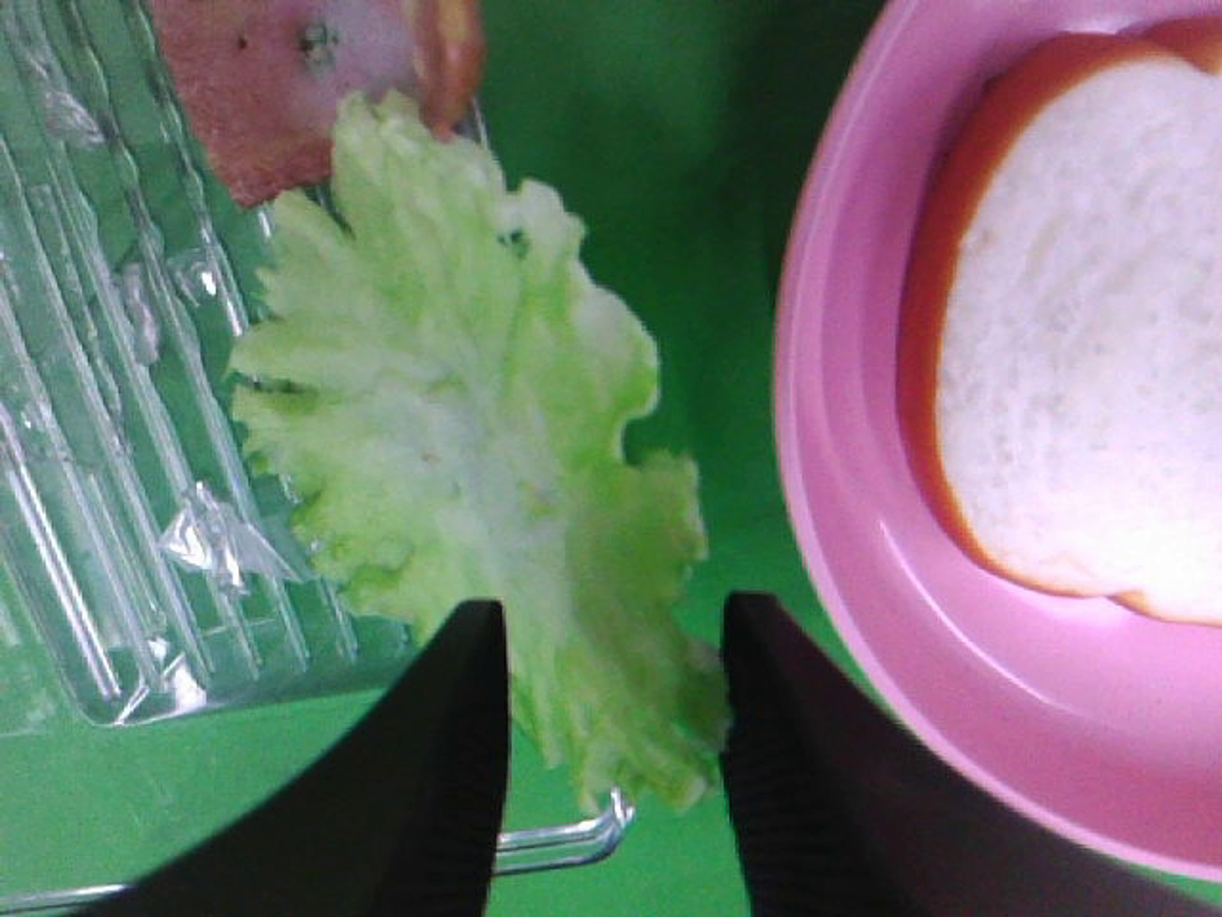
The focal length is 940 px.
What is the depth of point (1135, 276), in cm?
14.8
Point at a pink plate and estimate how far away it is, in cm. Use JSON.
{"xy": [1075, 705], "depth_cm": 18.7}
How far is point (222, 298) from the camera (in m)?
0.18
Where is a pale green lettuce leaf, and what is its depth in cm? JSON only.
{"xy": [451, 377], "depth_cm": 13.8}
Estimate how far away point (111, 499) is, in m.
0.19
